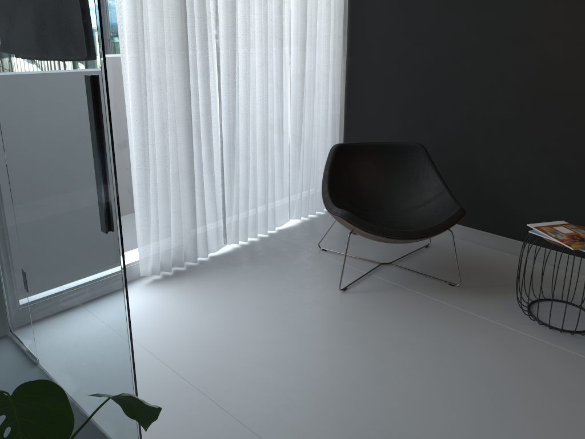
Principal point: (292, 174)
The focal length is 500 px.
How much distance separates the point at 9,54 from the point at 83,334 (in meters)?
0.75

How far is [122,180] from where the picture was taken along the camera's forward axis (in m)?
2.78

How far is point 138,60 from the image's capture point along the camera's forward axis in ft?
8.36

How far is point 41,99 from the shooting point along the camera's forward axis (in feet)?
3.88

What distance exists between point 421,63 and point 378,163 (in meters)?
0.76

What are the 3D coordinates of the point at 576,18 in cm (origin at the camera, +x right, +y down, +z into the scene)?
(154, -85, 273)

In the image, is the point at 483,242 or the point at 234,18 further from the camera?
the point at 483,242

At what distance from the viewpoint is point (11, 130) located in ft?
3.77

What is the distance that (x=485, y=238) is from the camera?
334cm

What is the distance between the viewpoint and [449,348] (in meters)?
2.29

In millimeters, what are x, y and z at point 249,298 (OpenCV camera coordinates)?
(-228, 664, 2699)

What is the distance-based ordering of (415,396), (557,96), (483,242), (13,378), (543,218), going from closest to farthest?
(13,378)
(415,396)
(557,96)
(543,218)
(483,242)

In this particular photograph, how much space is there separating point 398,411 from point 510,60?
212cm

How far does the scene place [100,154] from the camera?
1.32 metres

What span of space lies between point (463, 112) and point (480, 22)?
56 cm

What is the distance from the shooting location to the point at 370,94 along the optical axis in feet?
12.3

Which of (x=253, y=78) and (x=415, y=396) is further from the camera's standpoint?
(x=253, y=78)

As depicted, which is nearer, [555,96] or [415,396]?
[415,396]

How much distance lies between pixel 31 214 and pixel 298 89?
245cm

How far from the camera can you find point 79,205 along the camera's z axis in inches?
51.2

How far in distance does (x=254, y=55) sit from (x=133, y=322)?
1690 mm

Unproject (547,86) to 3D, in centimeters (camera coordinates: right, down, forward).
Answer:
(146, -51, 290)

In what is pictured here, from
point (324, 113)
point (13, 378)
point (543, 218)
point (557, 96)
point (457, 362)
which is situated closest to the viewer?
point (13, 378)
